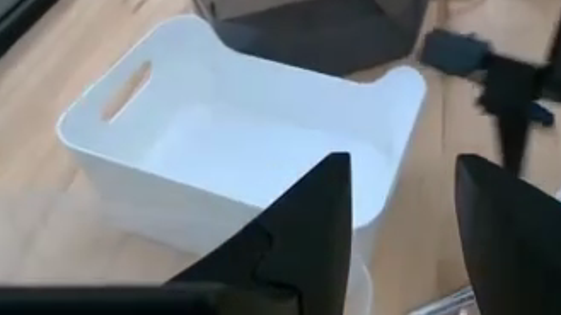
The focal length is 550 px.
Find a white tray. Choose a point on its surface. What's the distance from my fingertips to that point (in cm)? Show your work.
Where the fingertips would meet: at (407, 183), depth ≈ 11.0 cm
White tray: at (205, 123), depth ≈ 41.7 cm
Forward = object depth - fingertip depth = 41.7 - 11.0 = 30.7 cm
Right of the fingertips ≈ -12.4 cm
Down from the fingertips ≈ 0.8 cm
Distance = sqrt(forward^2 + right^2 + down^2) = sqrt(30.7^2 + (-12.4)^2 + 0.8^2) = 33.1 cm
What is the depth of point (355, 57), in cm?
46.9
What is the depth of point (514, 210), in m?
0.078
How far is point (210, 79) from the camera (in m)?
0.411
